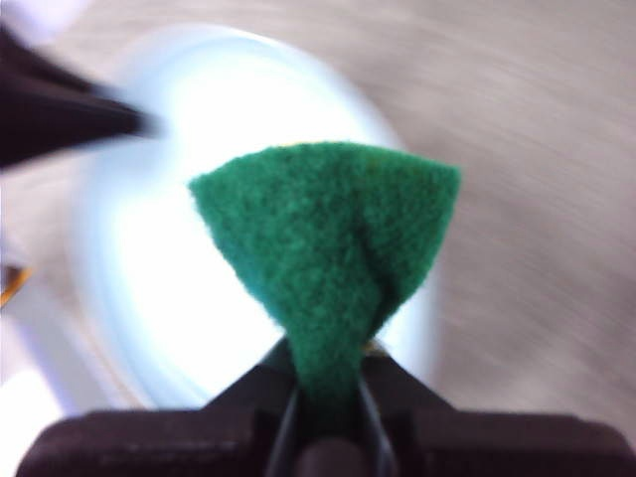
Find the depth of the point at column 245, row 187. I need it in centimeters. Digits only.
9.9
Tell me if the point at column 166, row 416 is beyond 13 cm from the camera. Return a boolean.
False
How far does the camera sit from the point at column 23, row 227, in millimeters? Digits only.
497
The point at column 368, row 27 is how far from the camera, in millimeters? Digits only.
453
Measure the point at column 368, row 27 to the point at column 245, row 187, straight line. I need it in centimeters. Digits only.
41.1
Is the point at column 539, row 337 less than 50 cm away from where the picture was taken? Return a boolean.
True
